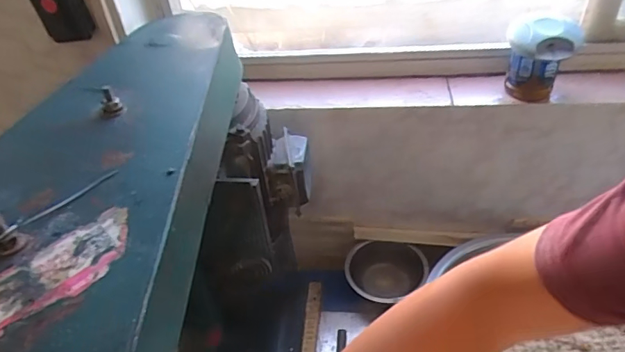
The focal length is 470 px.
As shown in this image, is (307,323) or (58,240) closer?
(58,240)

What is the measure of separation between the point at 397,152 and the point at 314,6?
15.35 inches

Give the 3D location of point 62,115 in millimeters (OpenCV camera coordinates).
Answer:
(-287, -70, 538)

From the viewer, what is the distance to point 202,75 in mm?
585

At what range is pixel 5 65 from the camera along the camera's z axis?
89.6 cm

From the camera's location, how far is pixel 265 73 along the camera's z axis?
993mm

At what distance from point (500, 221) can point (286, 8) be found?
68.3 centimetres

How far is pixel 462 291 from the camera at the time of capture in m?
0.37

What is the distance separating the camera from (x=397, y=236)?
1086mm

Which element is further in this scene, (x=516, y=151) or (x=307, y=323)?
(x=307, y=323)

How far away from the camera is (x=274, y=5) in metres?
1.08

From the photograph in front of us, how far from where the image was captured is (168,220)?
426 mm

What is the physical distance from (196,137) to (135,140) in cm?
6.8

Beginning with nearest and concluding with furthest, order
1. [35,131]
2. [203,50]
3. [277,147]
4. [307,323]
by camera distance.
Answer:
1. [35,131]
2. [203,50]
3. [277,147]
4. [307,323]

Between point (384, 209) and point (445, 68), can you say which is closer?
point (445, 68)

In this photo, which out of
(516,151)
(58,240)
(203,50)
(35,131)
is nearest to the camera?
(58,240)

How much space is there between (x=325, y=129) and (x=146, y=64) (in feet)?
1.36

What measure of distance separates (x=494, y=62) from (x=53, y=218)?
82.2cm

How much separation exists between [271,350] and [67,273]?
2.047 ft

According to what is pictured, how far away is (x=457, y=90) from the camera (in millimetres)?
917

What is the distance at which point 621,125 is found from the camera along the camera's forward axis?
2.794 feet

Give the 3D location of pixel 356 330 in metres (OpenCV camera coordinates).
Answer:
(0.097, 0.340, 1.036)

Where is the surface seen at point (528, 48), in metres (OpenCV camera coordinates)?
(0.359, -0.212, 0.780)
